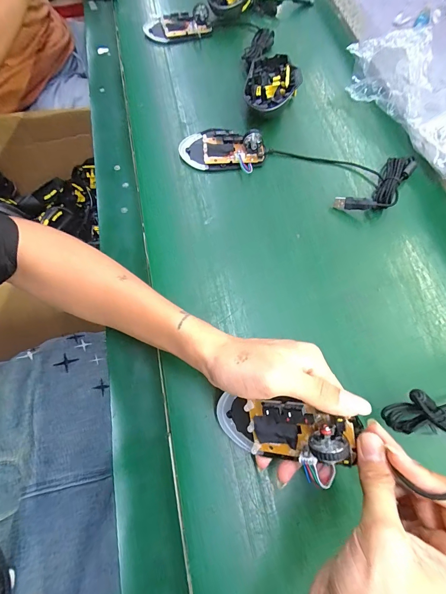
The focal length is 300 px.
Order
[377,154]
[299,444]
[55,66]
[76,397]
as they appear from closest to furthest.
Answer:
[299,444] → [76,397] → [377,154] → [55,66]

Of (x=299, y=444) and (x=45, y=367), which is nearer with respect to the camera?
(x=299, y=444)

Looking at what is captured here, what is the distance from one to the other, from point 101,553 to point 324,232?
0.44 m

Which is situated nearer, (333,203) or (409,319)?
(409,319)

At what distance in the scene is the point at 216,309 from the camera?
0.32 m

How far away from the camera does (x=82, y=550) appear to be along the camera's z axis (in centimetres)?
31.0

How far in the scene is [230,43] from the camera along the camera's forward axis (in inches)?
19.98

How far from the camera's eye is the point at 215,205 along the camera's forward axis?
0.38 meters

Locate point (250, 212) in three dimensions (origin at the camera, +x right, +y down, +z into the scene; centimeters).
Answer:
(3.4, -10.5, 37.2)

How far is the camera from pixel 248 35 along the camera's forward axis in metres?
0.51

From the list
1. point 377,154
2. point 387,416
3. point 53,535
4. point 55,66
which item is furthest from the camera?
point 55,66

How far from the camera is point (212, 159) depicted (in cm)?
39.2

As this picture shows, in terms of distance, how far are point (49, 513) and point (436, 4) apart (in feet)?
3.22

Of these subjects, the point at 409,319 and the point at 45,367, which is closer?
the point at 409,319

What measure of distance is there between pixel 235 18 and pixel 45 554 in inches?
30.82

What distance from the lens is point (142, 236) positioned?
0.36m

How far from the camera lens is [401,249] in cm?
36.0

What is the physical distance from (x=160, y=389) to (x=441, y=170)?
1.437ft

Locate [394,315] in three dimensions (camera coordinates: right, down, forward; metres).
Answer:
(0.187, 0.020, 0.329)

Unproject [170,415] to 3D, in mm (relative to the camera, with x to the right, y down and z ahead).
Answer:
(-49, 112, 286)

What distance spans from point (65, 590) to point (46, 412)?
0.17 metres

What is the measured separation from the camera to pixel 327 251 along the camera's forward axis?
0.36 m

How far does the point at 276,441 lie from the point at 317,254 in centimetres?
21.4
